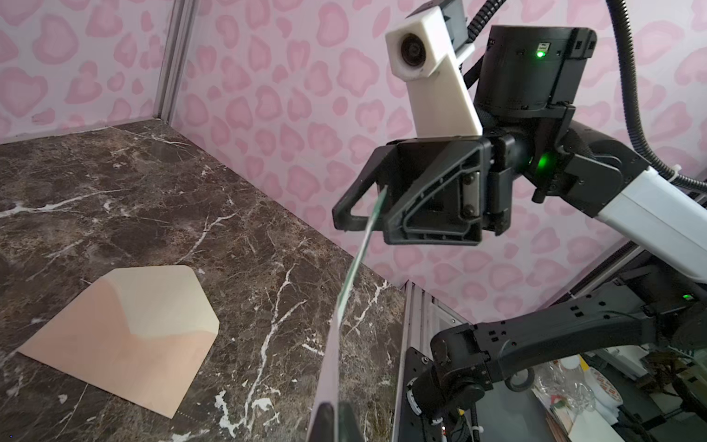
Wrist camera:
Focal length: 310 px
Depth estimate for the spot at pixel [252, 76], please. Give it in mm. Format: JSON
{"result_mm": 706}
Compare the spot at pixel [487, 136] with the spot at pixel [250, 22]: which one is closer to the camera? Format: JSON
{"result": "spot at pixel [487, 136]"}
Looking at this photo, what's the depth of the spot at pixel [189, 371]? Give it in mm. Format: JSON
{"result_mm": 350}
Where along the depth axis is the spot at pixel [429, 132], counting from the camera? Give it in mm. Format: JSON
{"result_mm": 254}
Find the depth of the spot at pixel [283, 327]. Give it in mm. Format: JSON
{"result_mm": 473}
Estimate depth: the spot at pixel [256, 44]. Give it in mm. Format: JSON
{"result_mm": 680}
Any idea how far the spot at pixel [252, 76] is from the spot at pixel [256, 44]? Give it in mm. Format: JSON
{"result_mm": 61}
